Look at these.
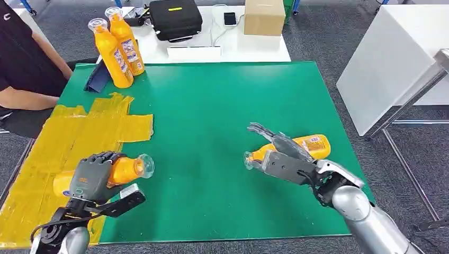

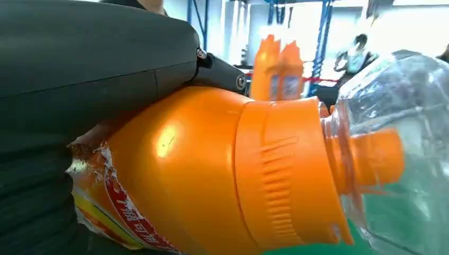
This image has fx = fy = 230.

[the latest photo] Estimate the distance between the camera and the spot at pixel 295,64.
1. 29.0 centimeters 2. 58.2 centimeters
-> 2
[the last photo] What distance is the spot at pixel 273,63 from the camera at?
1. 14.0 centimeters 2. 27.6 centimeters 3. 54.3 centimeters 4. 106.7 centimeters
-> 3
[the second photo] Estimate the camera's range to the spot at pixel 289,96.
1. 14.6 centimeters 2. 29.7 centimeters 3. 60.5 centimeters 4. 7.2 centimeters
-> 3
